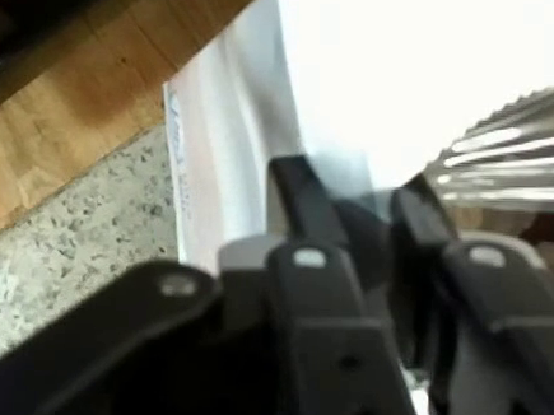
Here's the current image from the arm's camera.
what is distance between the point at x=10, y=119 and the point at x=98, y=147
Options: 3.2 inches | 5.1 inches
5.1 inches
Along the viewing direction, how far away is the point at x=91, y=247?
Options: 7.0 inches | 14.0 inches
14.0 inches
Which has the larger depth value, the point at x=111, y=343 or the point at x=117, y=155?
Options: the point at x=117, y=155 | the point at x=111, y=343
the point at x=117, y=155
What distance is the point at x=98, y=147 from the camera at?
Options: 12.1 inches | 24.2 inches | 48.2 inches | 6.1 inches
48.2 inches
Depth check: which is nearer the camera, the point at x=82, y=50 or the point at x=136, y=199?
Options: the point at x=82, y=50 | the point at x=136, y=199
the point at x=136, y=199
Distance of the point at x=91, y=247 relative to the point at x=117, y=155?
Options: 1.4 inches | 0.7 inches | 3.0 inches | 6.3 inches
1.4 inches
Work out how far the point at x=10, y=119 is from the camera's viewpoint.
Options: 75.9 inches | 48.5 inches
48.5 inches
